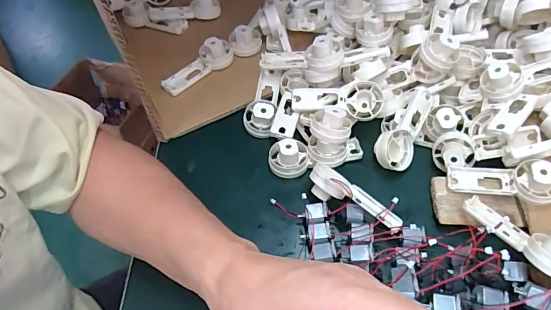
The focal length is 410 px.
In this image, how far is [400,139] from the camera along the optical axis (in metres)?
0.404

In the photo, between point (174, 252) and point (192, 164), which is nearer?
point (174, 252)

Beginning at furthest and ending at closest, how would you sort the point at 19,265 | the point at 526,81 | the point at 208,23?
the point at 208,23, the point at 526,81, the point at 19,265

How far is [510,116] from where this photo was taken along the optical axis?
371 mm

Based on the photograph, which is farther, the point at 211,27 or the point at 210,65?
the point at 211,27

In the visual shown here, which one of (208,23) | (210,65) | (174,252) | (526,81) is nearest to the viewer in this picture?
(174,252)

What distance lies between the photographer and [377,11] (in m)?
0.419

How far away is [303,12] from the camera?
0.495 meters

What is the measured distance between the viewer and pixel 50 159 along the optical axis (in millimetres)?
311

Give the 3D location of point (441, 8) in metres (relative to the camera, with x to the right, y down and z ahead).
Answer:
(0.186, -0.164, 0.451)

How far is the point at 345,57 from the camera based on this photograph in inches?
17.09

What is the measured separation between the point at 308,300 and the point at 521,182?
10.01 inches

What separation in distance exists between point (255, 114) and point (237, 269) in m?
0.226

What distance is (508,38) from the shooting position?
1.481 feet

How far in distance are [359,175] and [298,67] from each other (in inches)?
5.35

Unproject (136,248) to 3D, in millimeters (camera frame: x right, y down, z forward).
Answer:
(-102, 68, 310)

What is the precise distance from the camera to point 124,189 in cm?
32.0

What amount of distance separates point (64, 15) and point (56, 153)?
2501 millimetres

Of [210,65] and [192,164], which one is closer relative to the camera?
[192,164]

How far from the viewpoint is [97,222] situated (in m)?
0.323

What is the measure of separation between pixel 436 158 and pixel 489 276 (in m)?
0.127

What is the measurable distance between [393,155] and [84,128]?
0.280m

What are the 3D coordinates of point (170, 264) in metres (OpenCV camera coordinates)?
(-0.070, 0.073, 0.281)
